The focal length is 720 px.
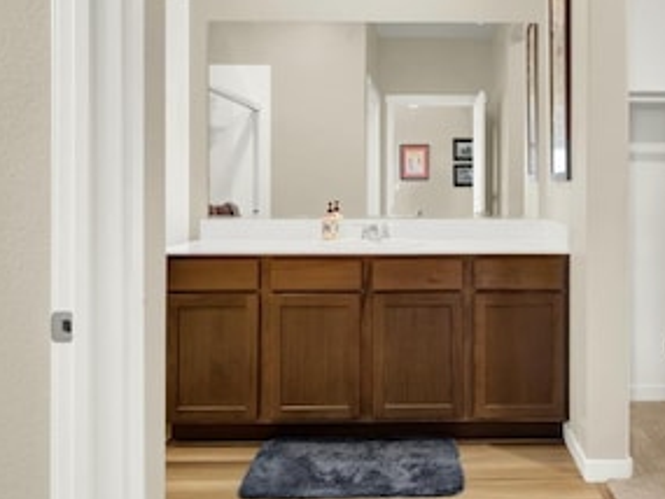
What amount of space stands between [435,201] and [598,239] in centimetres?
112

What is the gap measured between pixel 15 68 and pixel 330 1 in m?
2.50

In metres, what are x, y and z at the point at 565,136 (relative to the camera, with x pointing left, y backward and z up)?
(-0.98, -2.89, 0.47)

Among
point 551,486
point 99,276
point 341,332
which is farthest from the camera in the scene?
point 341,332

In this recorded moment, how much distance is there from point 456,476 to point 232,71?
2.23 m

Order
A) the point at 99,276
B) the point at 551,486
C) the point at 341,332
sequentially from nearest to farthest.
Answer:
the point at 99,276 → the point at 551,486 → the point at 341,332

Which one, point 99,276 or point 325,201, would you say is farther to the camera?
point 325,201

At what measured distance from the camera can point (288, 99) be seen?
146 inches

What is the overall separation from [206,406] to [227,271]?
1.94ft

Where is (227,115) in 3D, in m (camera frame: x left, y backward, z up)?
(0.51, -3.73, 0.69)

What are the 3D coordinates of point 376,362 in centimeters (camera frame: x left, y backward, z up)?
(-21, -321, -49)

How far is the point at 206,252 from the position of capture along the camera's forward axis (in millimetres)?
3284

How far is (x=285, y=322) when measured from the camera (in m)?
3.25

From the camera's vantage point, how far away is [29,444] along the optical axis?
1.38 m

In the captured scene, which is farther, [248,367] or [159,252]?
[248,367]

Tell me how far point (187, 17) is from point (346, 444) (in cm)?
220

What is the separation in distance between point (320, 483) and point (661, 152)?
7.46ft

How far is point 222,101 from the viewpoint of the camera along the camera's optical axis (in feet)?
12.2

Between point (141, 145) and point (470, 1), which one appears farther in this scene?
point (470, 1)

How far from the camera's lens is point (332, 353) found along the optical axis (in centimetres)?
323

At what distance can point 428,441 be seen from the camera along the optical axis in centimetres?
320

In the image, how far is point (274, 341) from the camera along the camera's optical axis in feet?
10.7

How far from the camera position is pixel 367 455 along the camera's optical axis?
3.07m
